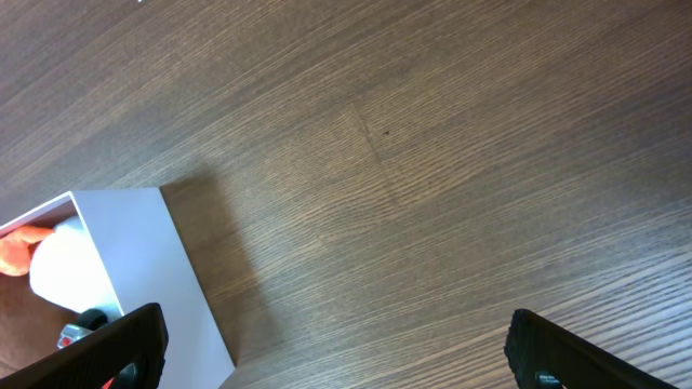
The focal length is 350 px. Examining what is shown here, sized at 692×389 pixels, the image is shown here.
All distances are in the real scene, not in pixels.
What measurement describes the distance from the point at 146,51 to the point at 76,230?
17.7cm

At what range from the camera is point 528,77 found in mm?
275

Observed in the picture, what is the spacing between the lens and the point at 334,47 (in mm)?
301

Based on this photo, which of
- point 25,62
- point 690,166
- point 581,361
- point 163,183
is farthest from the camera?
point 25,62

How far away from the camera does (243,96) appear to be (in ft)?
1.045

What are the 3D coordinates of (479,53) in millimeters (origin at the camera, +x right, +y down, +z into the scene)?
(110, -112, 280)

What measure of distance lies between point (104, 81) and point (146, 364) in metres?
0.356

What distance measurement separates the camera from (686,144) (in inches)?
10.13

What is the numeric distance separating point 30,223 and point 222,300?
0.165 m

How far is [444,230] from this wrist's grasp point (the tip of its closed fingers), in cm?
21.4

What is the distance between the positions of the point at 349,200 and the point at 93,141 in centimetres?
26.7

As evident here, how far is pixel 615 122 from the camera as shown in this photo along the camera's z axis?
26.5 cm

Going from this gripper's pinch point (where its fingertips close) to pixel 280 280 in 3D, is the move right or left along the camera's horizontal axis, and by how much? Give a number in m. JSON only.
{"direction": "left", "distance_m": 0.057}

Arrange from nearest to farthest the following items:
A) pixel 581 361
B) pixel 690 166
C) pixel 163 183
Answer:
pixel 581 361, pixel 690 166, pixel 163 183

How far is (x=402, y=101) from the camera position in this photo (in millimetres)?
293

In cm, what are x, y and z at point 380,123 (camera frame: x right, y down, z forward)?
(3.1, -5.9, 29.7)

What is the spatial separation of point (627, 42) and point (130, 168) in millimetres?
440

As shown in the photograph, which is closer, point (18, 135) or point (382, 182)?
point (382, 182)

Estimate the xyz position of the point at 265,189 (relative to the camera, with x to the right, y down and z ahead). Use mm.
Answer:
(-70, -3, 319)

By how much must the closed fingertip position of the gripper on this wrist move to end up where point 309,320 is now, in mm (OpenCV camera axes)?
(-30, 80, 222)

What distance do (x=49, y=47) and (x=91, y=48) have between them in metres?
0.050

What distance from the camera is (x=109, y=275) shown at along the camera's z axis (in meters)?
0.248

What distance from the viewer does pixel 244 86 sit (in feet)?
1.043

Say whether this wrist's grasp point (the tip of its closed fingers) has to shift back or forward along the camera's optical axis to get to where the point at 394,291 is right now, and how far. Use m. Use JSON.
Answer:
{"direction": "forward", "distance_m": 0.207}

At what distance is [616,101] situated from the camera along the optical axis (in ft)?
0.867

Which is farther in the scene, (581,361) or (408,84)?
(408,84)

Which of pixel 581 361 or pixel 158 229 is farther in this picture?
pixel 158 229
